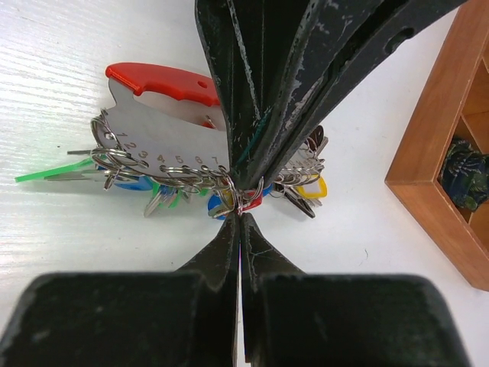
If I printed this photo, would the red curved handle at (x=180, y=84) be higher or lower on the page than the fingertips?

higher

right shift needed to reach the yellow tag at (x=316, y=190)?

yes

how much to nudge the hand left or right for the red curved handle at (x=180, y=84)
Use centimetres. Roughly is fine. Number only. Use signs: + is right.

-4

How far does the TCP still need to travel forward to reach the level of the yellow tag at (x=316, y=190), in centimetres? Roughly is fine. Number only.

7

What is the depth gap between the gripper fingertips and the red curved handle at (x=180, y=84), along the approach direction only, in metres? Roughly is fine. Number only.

0.07

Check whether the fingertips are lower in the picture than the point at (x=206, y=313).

no

